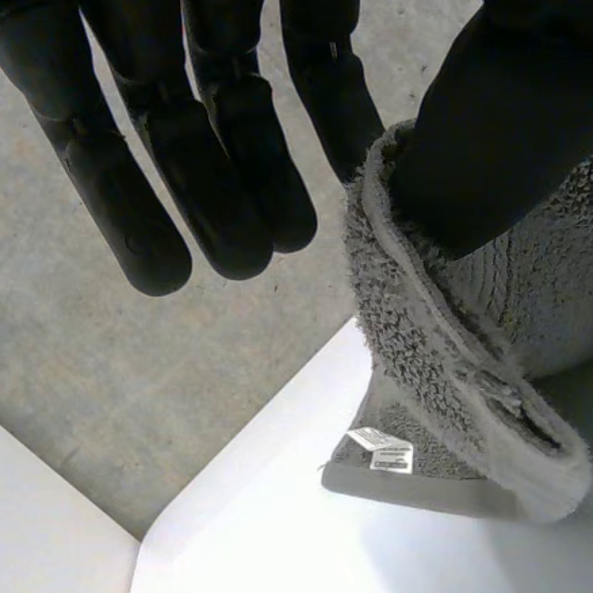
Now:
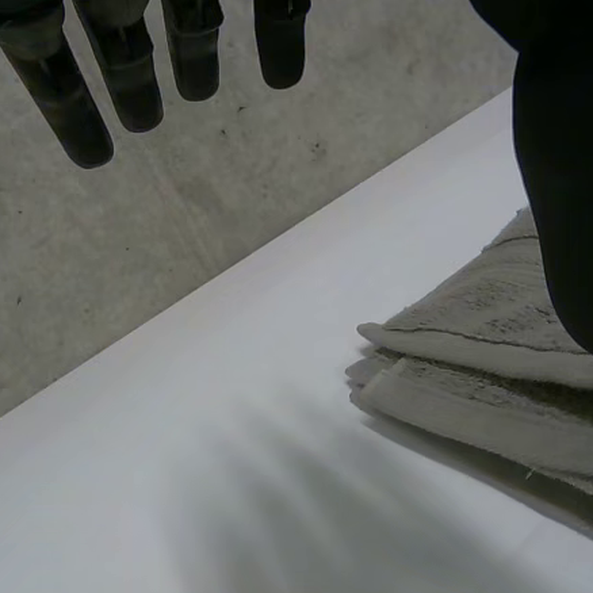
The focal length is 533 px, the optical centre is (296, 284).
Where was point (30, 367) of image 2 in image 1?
[296, 343]
